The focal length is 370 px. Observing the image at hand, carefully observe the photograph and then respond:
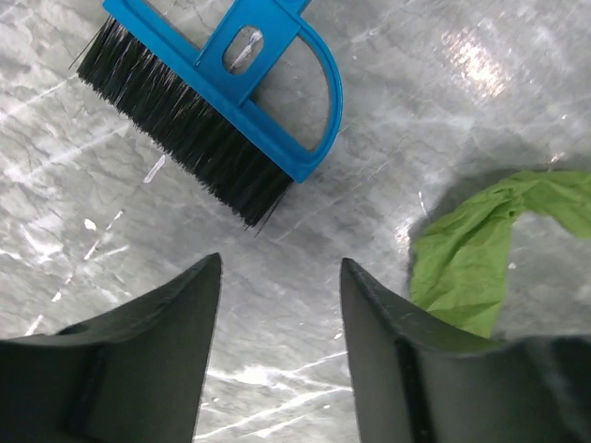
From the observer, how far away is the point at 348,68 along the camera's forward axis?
5.82 inches

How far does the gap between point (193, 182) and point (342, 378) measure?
5.17 inches

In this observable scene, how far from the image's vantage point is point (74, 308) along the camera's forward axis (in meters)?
0.213

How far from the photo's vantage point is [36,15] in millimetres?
159

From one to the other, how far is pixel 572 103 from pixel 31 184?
251mm

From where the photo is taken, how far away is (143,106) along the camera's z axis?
163 mm

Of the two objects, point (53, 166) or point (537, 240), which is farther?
point (53, 166)

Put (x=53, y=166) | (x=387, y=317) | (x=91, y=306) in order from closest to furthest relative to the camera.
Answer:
(x=387, y=317) < (x=53, y=166) < (x=91, y=306)

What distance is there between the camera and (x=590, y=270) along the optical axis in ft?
0.526

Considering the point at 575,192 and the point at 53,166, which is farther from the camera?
the point at 53,166

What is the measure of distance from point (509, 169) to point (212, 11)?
13.9cm

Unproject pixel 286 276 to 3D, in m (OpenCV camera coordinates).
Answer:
(-0.005, 0.028, 0.184)

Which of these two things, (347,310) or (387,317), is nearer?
(387,317)

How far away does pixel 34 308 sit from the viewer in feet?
0.714

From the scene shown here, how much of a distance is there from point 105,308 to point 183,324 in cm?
13.6

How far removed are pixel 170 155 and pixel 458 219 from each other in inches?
5.07

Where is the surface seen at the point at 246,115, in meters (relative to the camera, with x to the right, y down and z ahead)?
(-0.020, -0.044, 0.154)

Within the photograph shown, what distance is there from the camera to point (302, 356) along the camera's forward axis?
0.199 meters

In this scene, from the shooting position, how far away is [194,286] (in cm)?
11.1

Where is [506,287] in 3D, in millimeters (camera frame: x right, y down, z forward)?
(98, 31, 169)

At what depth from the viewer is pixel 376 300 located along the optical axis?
9.9 cm

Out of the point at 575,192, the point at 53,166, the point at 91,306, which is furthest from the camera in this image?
the point at 91,306

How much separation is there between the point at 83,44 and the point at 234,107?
0.075m
